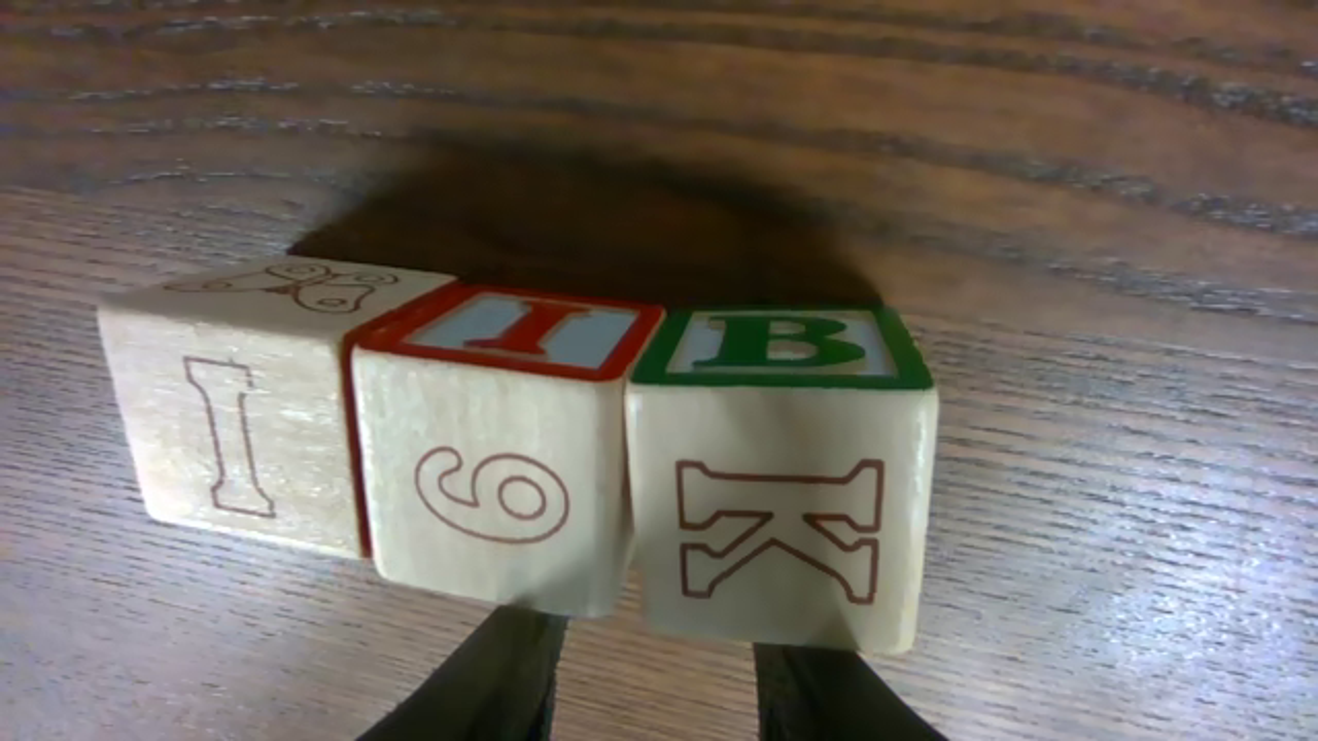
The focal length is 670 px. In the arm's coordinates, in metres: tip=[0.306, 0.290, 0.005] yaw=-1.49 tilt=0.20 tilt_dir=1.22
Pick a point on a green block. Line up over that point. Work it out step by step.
Green block: pixel (793, 346)
Where the gripper would land: (669, 552)
Gap right in the picture ~ 0.017 m
Gap up in the picture ~ 0.043 m
Picture right, in the arm's axes = (cos(yaw), sin(yaw)) = (cos(-1.49), sin(-1.49)) = (0.081, -0.997)
Picture up, in the arm's axes = (-sin(yaw), cos(yaw)) = (0.997, 0.081)
Move = gap right * picture right + gap up * picture up = 0.017 * (0.081, -0.997) + 0.043 * (0.997, 0.081) = (0.044, -0.013) m
New position = tip + move = (0.306, 0.290) + (0.044, -0.013) = (0.350, 0.277) m
Distance to move = sqrt(0.044**2 + (-0.013)**2) = 0.046 m
Lined up before moving (within 0.02 m)? 0.046 >= 0.02, so no
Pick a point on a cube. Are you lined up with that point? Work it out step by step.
Cube: pixel (779, 394)
Where the gripper would land: (669, 552)
Gap right in the picture ~ 0.015 m
Gap up in the picture ~ 0.042 m
Picture right, in the arm's axes = (cos(yaw), sin(yaw)) = (cos(-1.49), sin(-1.49)) = (0.081, -0.997)
Picture up, in the arm's axes = (-sin(yaw), cos(yaw)) = (0.997, 0.081)
Move = gap right * picture right + gap up * picture up = 0.015 * (0.081, -0.997) + 0.042 * (0.997, 0.081) = (0.043, -0.012) m
New position = tip + move = (0.306, 0.290) + (0.043, -0.012) = (0.349, 0.278) m
Distance to move = sqrt(0.043**2 + (-0.012)**2) = 0.045 m
Lined up (within 0.02 m)? 0.045 >= 0.02, so no
